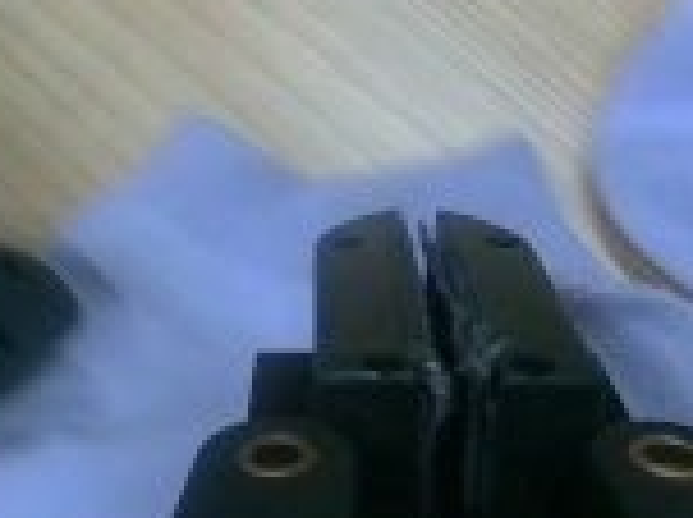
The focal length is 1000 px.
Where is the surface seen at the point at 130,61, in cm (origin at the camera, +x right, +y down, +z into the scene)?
(-3.9, -3.6, 17.9)

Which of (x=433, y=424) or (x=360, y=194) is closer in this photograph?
(x=433, y=424)

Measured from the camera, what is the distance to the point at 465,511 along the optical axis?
0.260 ft

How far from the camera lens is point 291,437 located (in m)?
0.07

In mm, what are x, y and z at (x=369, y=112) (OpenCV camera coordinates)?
(4, -25, 170)

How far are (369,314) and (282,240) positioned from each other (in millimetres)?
74

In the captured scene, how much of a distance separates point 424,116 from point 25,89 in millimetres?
72

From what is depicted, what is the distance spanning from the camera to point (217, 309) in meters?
0.15

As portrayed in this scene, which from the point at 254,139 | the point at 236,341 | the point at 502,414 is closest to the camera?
the point at 502,414

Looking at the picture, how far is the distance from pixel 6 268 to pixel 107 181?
0.103 feet

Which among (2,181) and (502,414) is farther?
(2,181)

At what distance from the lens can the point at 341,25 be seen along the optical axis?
0.18 m

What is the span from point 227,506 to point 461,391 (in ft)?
0.08

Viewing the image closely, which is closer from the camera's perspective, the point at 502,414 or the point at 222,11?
the point at 502,414

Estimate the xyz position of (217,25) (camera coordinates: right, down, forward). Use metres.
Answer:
(-0.023, -0.043, 0.180)

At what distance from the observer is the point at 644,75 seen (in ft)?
0.53

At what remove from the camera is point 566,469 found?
2.99 inches

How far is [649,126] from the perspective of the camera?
0.16m

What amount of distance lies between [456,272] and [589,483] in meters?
0.03

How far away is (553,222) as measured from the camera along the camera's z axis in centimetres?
15.8

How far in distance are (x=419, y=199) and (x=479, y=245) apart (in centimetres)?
6.6

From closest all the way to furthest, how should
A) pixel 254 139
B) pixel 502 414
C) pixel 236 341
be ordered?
pixel 502 414
pixel 236 341
pixel 254 139

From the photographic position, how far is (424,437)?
0.253 feet
